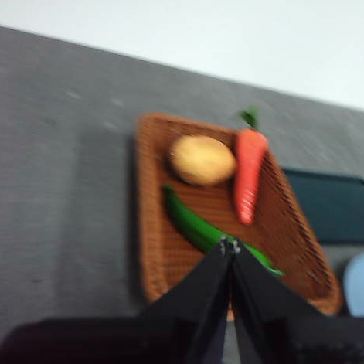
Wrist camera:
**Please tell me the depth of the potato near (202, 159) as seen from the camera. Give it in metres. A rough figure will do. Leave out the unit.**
0.43

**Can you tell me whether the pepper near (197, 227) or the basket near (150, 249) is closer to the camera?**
basket

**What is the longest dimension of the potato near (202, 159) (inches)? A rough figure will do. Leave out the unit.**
4

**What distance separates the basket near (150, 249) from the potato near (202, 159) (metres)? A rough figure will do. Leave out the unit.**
0.16

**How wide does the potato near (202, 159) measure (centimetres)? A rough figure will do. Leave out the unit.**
6

